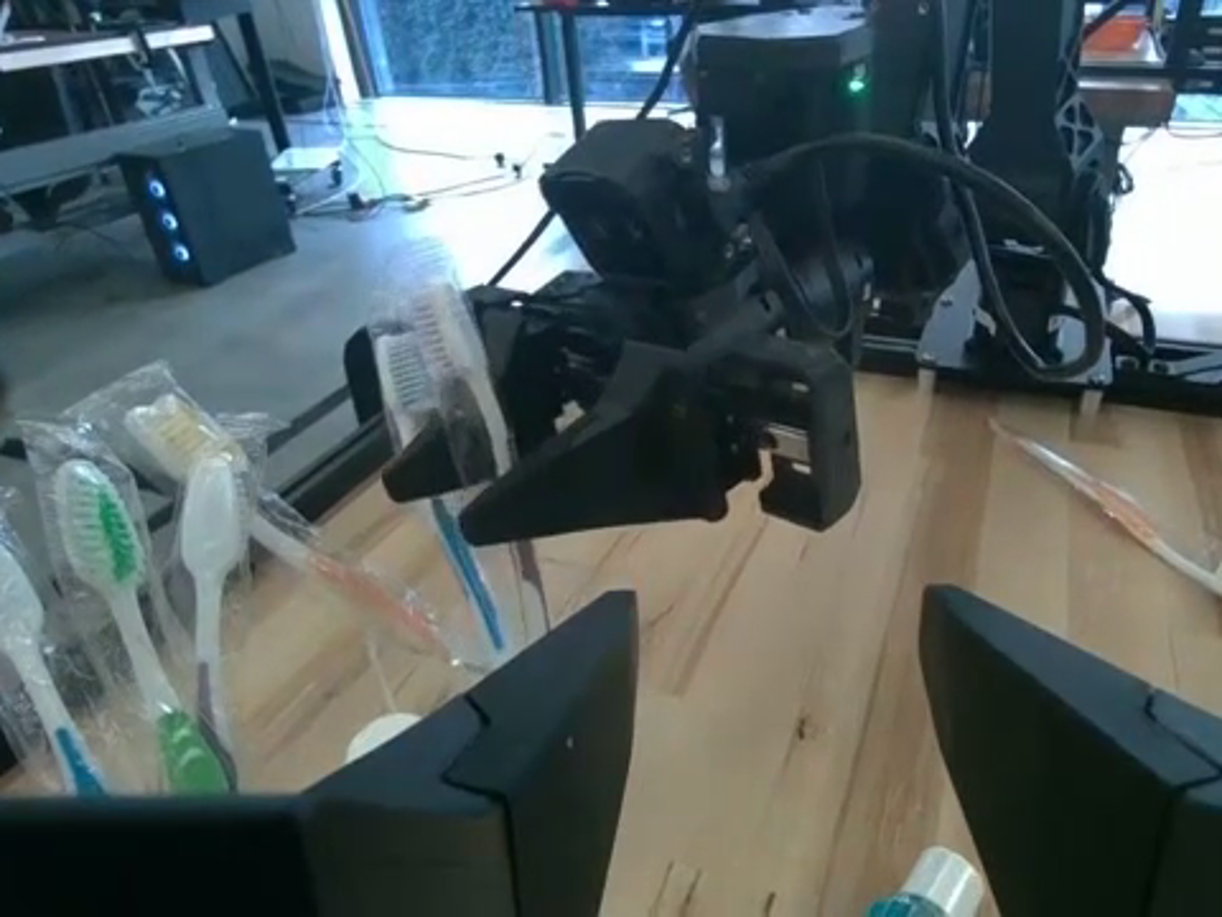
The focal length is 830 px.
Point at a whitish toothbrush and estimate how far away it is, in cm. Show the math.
Pixel: (212, 500)
Edges: (212, 454), (212, 739)
Size in pixels = 739 - 454 = 285 px
Physical size ~ 7.5 cm
Distance = focal length * physical size / size in pixels = 830 * 7.5 / 285 = 21.8 cm
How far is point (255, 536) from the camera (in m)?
0.24
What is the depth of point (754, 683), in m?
0.36
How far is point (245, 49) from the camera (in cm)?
373.4
